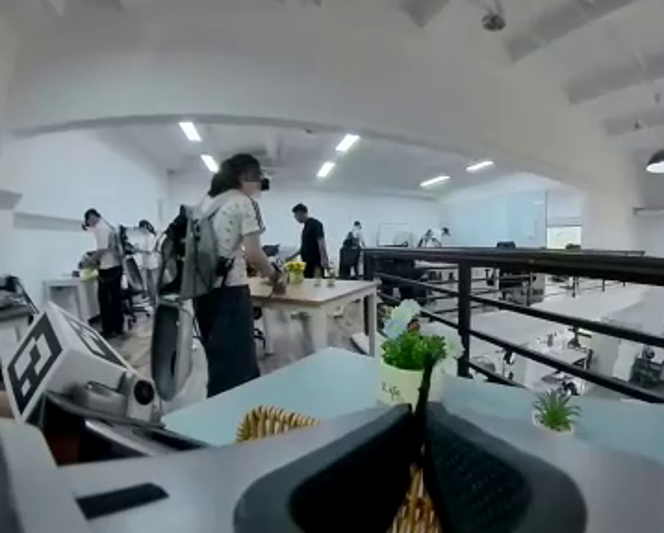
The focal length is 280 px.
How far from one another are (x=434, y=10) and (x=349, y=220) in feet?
12.783

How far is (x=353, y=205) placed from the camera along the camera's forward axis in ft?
17.597

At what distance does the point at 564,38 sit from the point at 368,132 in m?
2.556

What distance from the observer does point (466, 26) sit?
2.184 m

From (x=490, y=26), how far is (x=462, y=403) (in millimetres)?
2513

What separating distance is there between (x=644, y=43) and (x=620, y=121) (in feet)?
5.425

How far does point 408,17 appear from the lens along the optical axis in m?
2.290

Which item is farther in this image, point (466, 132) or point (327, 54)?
point (466, 132)

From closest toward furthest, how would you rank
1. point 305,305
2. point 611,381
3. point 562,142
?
point 611,381
point 305,305
point 562,142

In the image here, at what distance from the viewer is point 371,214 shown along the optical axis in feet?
17.543

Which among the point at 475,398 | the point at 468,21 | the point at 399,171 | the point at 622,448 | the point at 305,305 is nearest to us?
the point at 622,448

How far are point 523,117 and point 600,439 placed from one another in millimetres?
3807

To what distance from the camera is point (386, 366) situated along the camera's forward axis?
46.2 cm

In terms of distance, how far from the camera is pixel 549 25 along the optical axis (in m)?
1.790

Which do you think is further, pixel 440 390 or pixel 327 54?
pixel 327 54

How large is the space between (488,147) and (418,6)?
5.536 ft

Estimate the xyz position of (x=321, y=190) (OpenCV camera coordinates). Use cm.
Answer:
(-23.5, -149.9, 559.4)

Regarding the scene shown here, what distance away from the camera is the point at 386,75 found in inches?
93.61

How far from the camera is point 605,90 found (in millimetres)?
2115

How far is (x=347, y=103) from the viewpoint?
2.356 metres

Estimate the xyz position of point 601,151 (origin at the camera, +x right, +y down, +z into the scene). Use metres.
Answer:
(4.261, -1.996, 2.999)

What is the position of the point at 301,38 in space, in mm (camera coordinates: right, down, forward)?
(-395, -2016, 2191)

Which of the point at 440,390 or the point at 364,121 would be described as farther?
the point at 364,121
